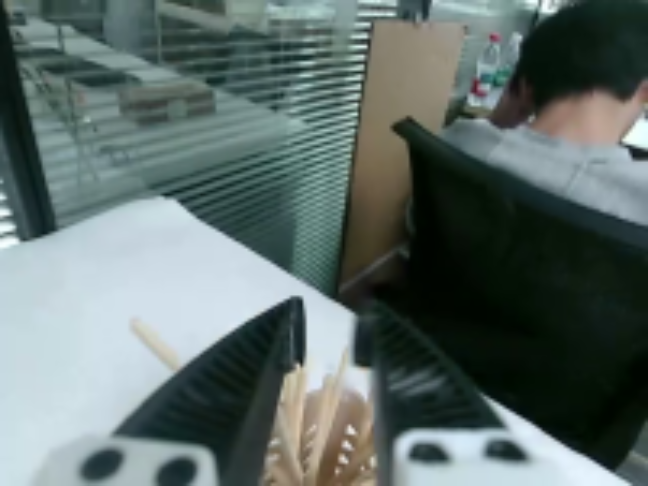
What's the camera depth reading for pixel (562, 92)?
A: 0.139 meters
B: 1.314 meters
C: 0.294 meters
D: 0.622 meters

D: 0.622 meters

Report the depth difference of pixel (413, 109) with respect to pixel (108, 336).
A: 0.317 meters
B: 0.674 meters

B: 0.674 meters

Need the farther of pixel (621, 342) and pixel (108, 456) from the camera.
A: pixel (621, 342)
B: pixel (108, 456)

A: pixel (621, 342)

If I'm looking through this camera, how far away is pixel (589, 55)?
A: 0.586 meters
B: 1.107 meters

A: 0.586 meters

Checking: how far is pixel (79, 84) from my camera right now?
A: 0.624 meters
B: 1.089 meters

A: 0.624 meters

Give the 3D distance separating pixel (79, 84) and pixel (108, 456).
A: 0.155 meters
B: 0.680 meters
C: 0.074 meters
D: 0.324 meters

B: 0.680 meters

